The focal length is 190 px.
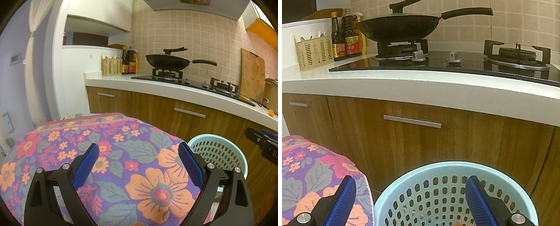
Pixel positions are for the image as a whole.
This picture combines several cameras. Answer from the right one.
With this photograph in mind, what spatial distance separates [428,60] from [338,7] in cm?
92.6

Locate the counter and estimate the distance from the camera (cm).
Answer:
[444, 88], 35.7 cm

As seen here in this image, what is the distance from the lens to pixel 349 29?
3.121 feet

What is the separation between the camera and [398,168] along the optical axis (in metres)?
0.524

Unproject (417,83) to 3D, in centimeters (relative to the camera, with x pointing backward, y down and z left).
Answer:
(-37.8, -5.9, 0.7)

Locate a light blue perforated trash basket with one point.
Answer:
(454,176)

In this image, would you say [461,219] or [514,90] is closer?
[514,90]

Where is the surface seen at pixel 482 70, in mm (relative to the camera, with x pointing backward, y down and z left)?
(-402, -93, -133)

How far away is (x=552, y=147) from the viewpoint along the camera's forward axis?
31.5 cm

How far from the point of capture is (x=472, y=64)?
48.6cm

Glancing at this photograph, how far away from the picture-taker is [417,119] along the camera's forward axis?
42.7 centimetres

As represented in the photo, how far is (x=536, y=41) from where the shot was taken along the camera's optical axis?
2.351 ft

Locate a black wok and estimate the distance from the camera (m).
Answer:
(401, 26), 0.593 m

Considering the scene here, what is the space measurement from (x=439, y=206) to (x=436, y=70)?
317 millimetres

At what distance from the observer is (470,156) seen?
1.340ft

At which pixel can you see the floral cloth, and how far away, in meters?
(287, 179), 0.266 meters

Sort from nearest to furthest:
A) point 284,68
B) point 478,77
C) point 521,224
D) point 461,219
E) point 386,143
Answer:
point 521,224, point 478,77, point 461,219, point 386,143, point 284,68

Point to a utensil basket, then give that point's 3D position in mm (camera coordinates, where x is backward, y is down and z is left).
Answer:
[314, 53], at (-786, -291, 495)

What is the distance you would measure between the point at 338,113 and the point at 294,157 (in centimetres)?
23.9

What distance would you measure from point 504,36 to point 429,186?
2.401 feet

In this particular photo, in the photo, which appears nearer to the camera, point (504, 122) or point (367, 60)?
point (504, 122)

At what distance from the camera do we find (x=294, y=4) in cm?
96.1
